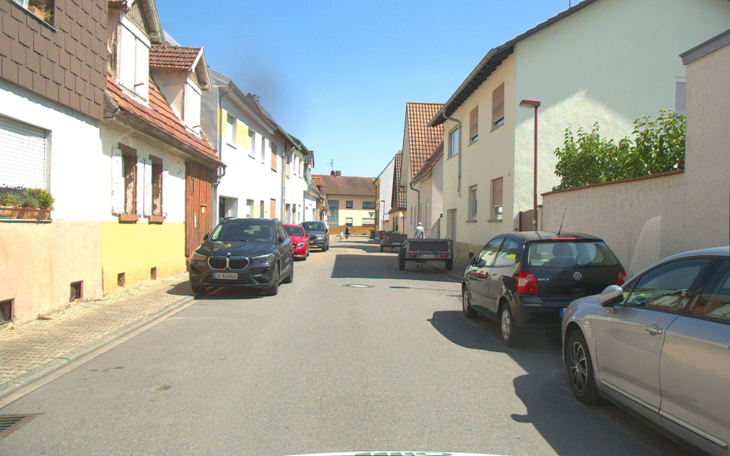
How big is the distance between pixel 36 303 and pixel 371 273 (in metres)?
11.4

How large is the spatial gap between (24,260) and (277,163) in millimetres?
26479

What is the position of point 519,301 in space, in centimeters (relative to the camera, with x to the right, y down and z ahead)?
(192, 95, 790)

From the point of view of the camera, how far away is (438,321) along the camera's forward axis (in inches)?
390

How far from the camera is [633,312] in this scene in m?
4.72

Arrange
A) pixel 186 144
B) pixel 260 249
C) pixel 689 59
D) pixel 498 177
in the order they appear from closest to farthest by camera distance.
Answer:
pixel 689 59, pixel 260 249, pixel 186 144, pixel 498 177

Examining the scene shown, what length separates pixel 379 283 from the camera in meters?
16.1

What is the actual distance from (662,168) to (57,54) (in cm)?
989

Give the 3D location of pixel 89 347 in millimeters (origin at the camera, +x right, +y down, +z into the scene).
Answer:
(-3454, 1439, 7524)

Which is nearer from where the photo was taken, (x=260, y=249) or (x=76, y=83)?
(x=76, y=83)

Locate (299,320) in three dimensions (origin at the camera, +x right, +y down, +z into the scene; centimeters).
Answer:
(-115, 146, 975)

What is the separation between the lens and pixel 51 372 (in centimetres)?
628

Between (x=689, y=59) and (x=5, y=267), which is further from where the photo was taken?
(x=689, y=59)

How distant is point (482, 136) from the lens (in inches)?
848

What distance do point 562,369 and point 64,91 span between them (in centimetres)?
820

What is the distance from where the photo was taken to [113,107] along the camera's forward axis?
11.3 meters

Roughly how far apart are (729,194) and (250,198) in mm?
21125

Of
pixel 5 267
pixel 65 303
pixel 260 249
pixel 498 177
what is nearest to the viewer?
pixel 5 267

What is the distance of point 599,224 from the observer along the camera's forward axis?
39.0ft

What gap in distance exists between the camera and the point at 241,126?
970 inches

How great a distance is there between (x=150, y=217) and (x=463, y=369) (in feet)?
31.9

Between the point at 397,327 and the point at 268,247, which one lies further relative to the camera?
the point at 268,247

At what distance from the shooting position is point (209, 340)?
319 inches
